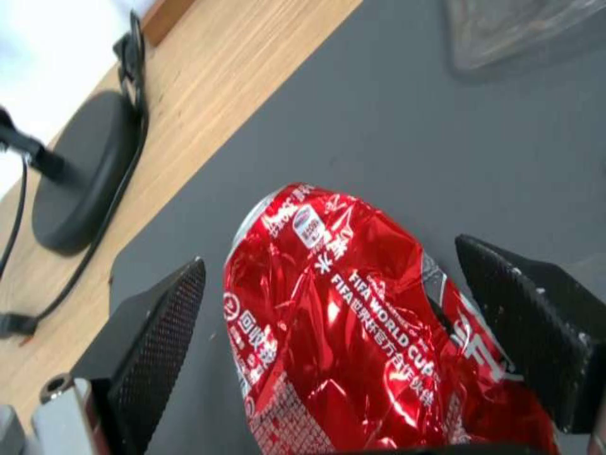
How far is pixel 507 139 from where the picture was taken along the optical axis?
0.485 feet

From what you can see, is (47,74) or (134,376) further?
(47,74)

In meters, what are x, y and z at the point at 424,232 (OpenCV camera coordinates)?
(0.062, 0.001, 0.155)

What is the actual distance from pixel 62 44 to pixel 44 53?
0.078 feet

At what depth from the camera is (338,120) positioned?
207 millimetres

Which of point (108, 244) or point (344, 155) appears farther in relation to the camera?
point (108, 244)

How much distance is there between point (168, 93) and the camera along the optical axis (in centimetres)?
34.4

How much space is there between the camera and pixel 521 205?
5.39 inches

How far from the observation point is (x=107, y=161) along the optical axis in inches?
12.50

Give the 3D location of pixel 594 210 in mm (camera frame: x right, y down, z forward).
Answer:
(119, -6, 123)

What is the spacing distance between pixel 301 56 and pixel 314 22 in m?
0.027

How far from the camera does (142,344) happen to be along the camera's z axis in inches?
3.24

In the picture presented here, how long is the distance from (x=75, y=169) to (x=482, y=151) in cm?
38.8

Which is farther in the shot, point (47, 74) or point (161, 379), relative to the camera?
point (47, 74)

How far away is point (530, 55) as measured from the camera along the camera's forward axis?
153 mm

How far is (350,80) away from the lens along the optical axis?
213mm

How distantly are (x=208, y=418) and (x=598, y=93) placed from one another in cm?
23.6

